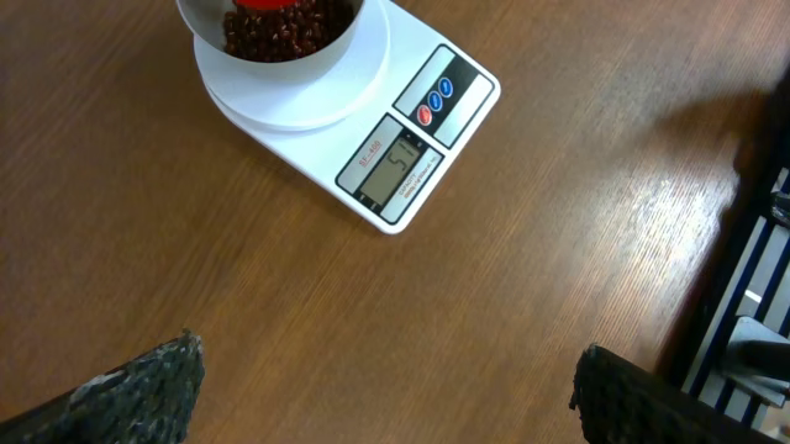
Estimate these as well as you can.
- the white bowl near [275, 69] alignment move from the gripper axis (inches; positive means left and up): 2.9, 1.9
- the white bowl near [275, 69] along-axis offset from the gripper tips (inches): 7.5
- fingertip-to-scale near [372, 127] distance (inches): 9.1
